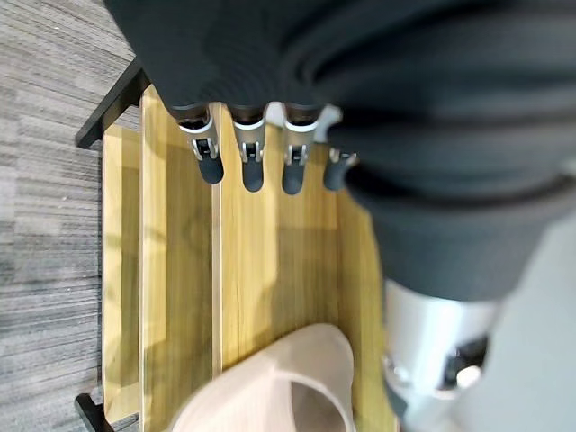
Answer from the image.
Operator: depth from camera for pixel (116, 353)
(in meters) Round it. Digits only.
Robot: 0.48
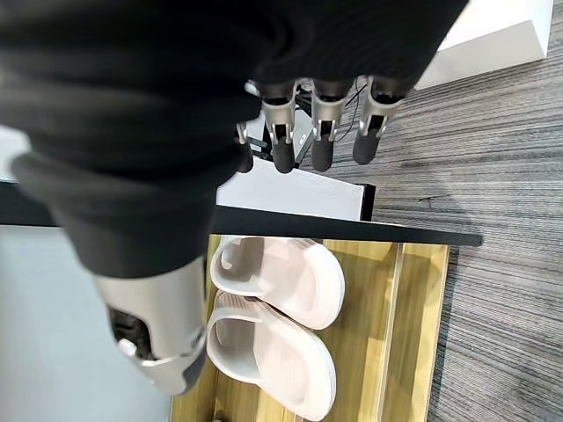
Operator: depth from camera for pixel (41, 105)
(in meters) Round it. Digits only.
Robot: 0.04
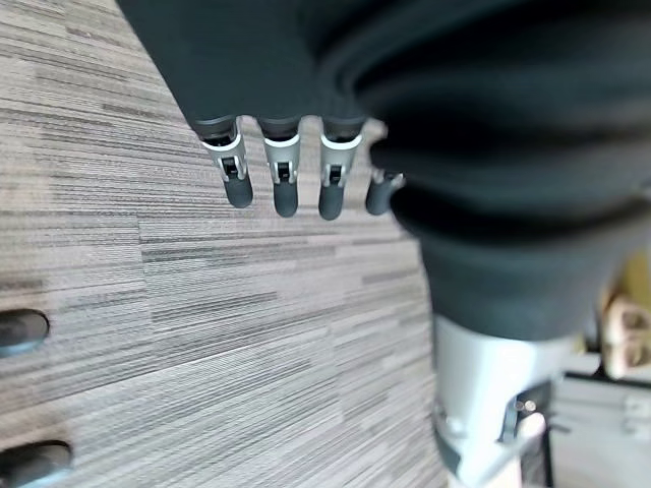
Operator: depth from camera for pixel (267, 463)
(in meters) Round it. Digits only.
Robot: 0.68
